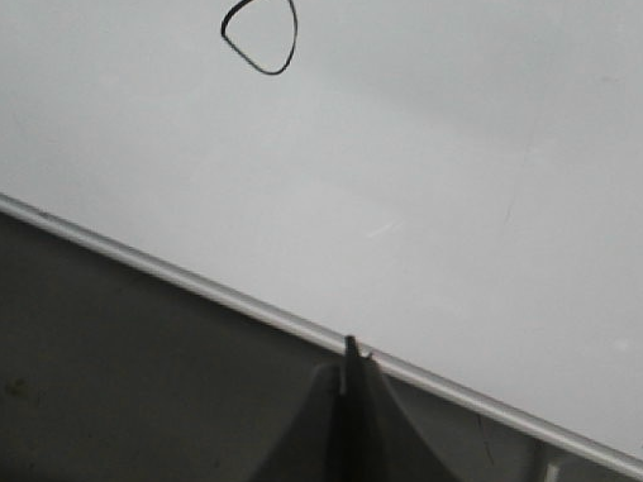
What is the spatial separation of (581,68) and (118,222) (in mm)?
363

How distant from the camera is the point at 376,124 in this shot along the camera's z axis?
1.322ft

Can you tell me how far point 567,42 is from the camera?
0.340 metres

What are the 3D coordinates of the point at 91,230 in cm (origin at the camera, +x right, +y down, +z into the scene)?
(-19.2, -0.8, 53.0)

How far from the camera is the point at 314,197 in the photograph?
44.6 cm

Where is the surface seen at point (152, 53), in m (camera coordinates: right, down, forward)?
(-0.116, -0.128, 0.432)

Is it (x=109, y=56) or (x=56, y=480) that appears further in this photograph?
(x=56, y=480)

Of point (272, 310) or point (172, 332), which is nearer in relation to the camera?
point (272, 310)

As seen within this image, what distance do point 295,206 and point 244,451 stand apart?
2.643 ft

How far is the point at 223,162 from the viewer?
457 mm

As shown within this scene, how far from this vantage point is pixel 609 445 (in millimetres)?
462

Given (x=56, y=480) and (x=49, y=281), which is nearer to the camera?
(x=56, y=480)

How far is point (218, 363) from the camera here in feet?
3.961

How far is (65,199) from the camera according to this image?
522 millimetres

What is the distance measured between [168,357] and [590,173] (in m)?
0.992

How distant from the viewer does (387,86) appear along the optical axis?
1.273ft

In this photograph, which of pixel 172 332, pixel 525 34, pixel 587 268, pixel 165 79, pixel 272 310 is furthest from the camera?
pixel 172 332

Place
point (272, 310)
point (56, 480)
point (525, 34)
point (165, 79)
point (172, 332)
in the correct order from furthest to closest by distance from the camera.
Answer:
point (172, 332) → point (56, 480) → point (272, 310) → point (165, 79) → point (525, 34)

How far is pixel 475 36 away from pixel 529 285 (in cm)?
16.9

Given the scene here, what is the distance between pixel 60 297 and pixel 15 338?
0.351 ft

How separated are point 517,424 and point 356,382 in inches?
16.54

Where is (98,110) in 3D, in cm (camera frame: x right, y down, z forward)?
(-16.5, -9.6, 46.9)

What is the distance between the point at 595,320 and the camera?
415mm
